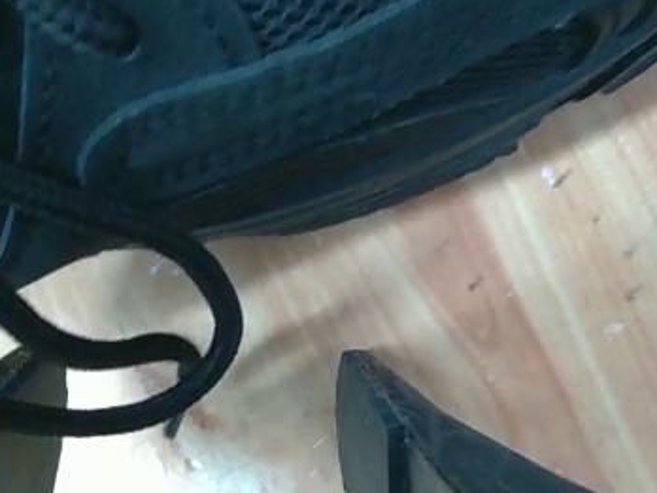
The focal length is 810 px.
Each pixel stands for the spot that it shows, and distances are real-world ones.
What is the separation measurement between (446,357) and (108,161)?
0.272 feet

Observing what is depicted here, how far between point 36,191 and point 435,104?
0.153 ft

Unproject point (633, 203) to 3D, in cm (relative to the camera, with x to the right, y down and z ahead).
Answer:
(4.9, -0.7, 14.0)

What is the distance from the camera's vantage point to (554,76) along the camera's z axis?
104 mm

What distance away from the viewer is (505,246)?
145 mm

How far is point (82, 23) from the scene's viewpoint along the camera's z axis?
0.237 feet

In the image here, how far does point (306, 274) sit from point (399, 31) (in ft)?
0.25

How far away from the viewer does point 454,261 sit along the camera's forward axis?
0.482 ft

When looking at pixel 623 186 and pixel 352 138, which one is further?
pixel 623 186

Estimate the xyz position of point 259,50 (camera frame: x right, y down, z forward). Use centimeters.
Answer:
(-0.7, -2.0, 8.2)

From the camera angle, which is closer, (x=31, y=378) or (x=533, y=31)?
(x=533, y=31)

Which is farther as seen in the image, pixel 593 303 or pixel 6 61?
pixel 593 303

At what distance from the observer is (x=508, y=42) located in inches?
3.54

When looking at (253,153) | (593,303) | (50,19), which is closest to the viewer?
(50,19)

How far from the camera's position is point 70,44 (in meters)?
0.07

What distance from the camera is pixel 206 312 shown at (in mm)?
158

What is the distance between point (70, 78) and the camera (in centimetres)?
7.8

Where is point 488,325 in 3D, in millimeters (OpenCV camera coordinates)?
(28, 14, 147)

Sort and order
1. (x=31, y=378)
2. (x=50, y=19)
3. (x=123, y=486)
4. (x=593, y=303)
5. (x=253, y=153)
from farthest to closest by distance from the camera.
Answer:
(x=123, y=486), (x=593, y=303), (x=31, y=378), (x=253, y=153), (x=50, y=19)

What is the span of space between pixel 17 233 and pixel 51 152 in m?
0.01

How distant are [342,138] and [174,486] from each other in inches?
3.87

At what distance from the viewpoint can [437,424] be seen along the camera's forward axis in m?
0.10
